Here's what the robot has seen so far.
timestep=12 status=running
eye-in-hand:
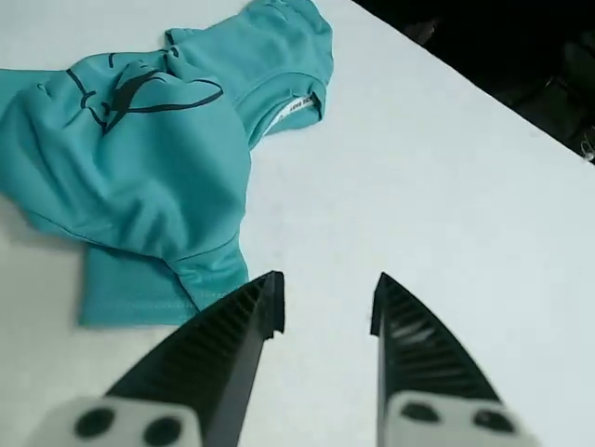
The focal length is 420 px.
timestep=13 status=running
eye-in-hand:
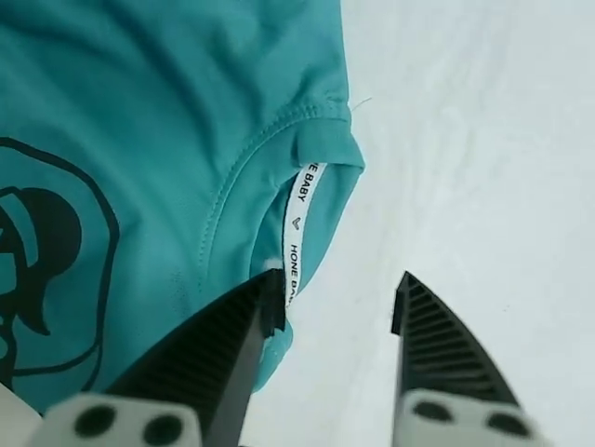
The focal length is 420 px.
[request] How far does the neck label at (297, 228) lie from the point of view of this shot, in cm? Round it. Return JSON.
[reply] {"estimate_cm": 17}
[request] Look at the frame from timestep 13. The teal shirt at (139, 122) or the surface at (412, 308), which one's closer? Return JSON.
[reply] {"estimate": "surface at (412, 308)"}
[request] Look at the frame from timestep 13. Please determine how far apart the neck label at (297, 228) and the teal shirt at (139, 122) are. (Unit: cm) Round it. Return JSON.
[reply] {"estimate_cm": 7}
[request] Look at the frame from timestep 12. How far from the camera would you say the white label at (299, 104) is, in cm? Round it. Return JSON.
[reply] {"estimate_cm": 31}
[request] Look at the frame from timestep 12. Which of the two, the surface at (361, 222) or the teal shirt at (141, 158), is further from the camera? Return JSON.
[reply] {"estimate": "surface at (361, 222)"}
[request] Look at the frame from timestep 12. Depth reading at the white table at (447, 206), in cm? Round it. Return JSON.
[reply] {"estimate_cm": 33}
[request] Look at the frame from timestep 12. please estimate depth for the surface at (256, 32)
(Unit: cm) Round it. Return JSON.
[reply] {"estimate_cm": 32}
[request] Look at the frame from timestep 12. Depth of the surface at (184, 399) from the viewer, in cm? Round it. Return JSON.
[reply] {"estimate_cm": 8}
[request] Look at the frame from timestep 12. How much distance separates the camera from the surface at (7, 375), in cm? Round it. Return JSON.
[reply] {"estimate_cm": 18}
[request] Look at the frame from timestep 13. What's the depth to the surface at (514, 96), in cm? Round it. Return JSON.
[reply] {"estimate_cm": 17}
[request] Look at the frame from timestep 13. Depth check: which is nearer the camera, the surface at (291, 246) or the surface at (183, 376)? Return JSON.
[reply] {"estimate": "surface at (183, 376)"}
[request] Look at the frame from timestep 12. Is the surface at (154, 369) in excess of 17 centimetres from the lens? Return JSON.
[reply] {"estimate": false}
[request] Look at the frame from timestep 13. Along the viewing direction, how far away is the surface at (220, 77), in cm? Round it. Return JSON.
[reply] {"estimate_cm": 16}
